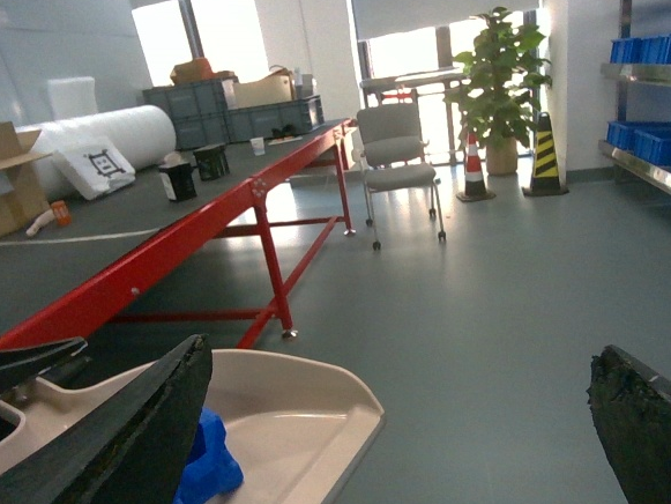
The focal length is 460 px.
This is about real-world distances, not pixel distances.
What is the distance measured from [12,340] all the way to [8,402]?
27.37 inches

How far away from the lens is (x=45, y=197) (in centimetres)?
184.9

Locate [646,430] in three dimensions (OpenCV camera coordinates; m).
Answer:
(0.055, 0.032, 0.079)

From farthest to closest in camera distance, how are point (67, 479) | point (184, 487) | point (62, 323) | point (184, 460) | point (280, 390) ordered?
1. point (62, 323)
2. point (280, 390)
3. point (184, 487)
4. point (184, 460)
5. point (67, 479)

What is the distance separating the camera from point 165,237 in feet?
4.433

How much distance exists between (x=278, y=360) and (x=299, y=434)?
5.2 cm

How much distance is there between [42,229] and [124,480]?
1.914m

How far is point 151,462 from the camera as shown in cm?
7.5

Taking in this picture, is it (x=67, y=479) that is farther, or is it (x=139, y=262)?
(x=139, y=262)

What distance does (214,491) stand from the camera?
26.0 cm

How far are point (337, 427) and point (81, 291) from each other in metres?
0.945

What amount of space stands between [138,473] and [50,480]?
1.2cm

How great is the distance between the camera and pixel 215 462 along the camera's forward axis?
0.261 m

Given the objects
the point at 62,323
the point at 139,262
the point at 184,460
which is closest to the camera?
the point at 184,460

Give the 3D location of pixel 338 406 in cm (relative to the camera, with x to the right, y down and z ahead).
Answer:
(0.3, 10.3, 30.8)

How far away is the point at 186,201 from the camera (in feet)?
5.630

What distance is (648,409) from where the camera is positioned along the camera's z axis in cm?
7.8

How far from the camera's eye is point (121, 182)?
2.166m

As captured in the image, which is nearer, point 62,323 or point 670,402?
point 670,402

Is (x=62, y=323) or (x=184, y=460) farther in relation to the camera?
(x=62, y=323)

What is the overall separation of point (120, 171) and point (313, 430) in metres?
2.182

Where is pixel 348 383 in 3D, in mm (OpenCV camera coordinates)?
(9, 88, 307)

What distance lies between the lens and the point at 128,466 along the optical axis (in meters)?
0.069
